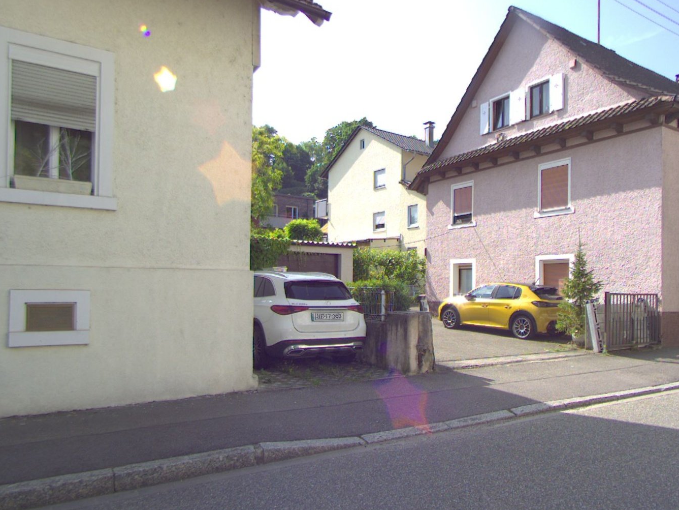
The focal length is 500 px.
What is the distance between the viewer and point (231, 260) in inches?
268

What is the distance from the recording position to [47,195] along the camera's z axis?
5.66m

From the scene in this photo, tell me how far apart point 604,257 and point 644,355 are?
3.54 metres

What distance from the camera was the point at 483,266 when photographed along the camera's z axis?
16872mm

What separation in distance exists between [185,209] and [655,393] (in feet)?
24.4

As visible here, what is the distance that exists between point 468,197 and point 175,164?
1291 cm

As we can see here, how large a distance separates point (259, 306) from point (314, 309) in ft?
3.03

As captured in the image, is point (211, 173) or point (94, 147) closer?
point (94, 147)

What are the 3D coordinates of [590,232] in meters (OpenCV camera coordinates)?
(6.85, -0.59, 13.76)

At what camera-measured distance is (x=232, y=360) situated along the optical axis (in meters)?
6.70

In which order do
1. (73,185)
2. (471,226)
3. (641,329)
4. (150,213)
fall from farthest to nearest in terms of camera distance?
(471,226)
(641,329)
(150,213)
(73,185)

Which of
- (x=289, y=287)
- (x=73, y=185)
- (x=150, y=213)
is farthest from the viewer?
(x=289, y=287)

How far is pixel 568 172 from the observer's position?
47.3 ft

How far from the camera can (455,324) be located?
15.3 metres

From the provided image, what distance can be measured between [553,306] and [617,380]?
5.13 m

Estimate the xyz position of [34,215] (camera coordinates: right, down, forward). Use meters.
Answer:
(-3.44, -0.42, 5.63)

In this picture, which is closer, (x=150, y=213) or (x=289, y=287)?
(x=150, y=213)

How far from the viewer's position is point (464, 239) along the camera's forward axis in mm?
17622

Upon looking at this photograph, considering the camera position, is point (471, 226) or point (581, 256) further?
point (471, 226)

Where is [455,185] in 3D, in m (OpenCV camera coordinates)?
(4.19, -2.38, 18.16)

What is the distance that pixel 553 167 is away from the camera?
1488 cm

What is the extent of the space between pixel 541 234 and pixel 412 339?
8.48m

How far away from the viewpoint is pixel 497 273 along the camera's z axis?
16.3 m
